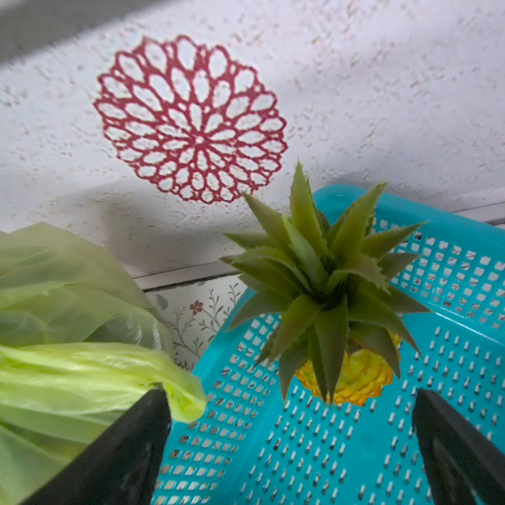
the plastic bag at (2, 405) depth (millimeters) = 155
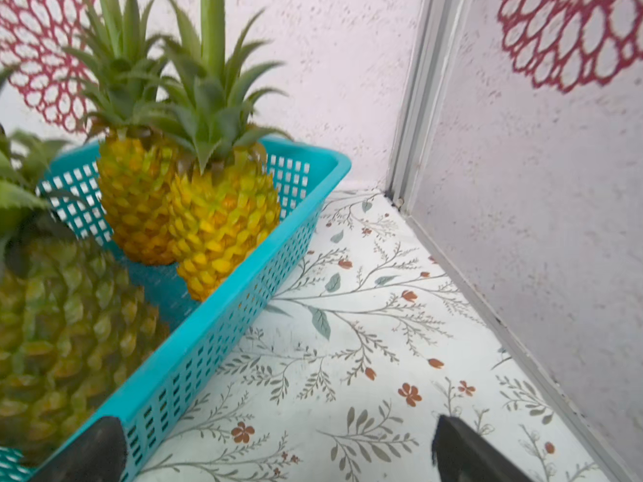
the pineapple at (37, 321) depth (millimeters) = 146
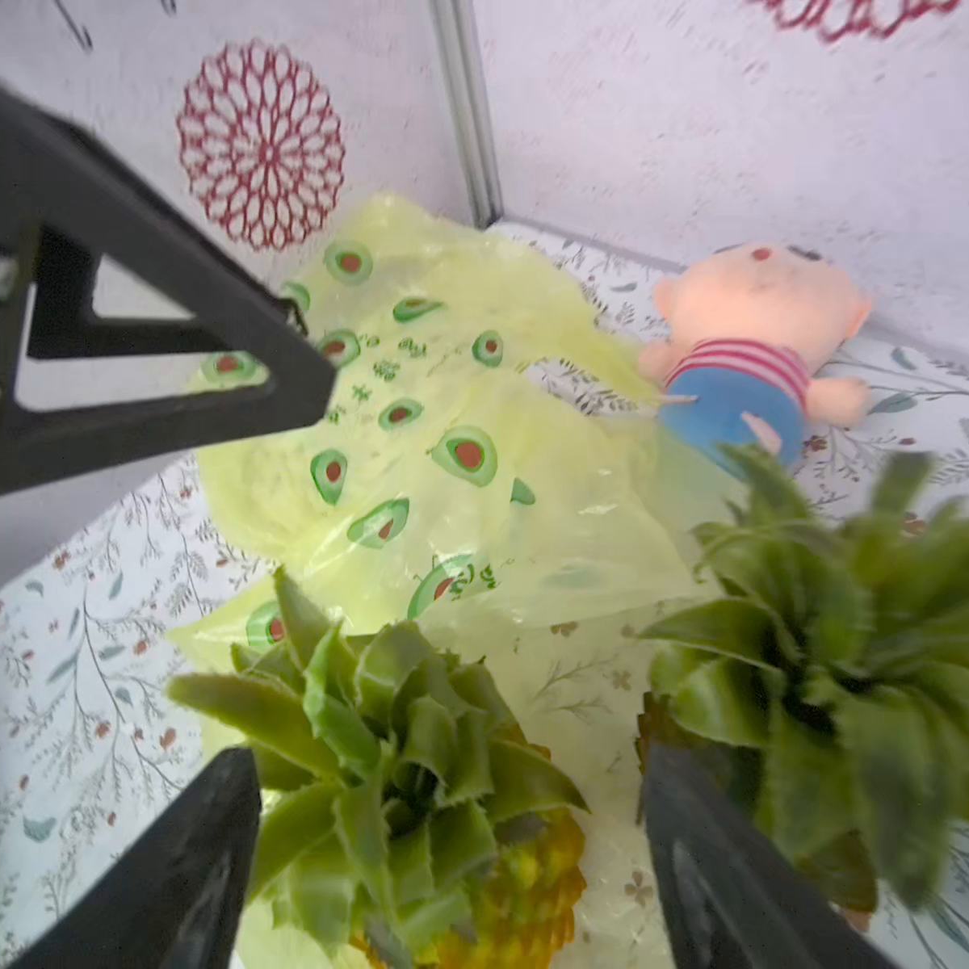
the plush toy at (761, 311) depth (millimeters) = 345
